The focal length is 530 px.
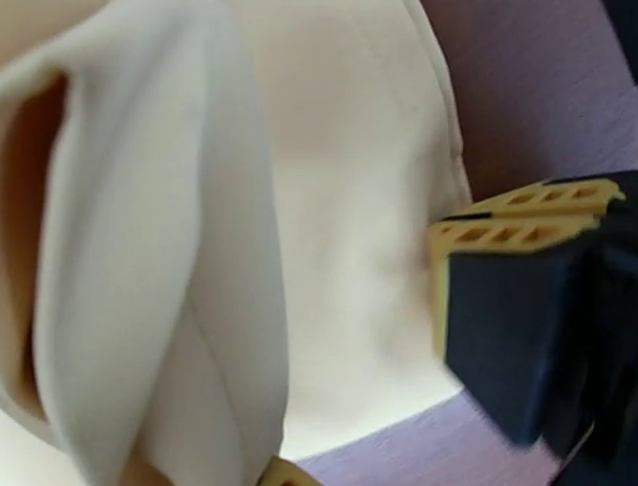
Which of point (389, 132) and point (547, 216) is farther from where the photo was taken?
point (389, 132)

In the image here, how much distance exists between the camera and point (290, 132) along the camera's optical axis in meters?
0.153

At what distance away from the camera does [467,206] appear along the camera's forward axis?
0.161 metres

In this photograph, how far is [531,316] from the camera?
4.19 inches

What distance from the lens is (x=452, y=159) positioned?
6.21 inches

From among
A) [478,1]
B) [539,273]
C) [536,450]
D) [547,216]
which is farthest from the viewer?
[536,450]

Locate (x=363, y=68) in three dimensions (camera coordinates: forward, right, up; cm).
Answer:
(14.9, 1.4, 5.1)

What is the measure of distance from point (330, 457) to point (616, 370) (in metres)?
0.125

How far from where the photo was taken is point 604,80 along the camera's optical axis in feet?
0.528

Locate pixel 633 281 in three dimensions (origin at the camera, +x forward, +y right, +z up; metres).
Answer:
(0.090, 0.064, -0.008)

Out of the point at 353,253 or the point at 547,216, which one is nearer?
the point at 547,216

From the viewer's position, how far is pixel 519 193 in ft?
0.486

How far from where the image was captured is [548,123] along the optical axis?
0.163 metres

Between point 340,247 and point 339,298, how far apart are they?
0.016 metres

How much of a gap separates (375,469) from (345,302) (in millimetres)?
79

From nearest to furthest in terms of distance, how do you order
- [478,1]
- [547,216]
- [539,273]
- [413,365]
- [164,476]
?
[164,476] < [539,273] < [547,216] < [478,1] < [413,365]

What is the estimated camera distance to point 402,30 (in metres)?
0.148

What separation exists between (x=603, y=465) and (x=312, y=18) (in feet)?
0.448

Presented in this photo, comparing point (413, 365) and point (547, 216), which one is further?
point (413, 365)

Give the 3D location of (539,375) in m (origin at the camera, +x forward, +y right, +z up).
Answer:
(0.108, 0.051, -0.030)

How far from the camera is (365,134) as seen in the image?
155mm

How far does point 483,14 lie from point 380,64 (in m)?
0.040
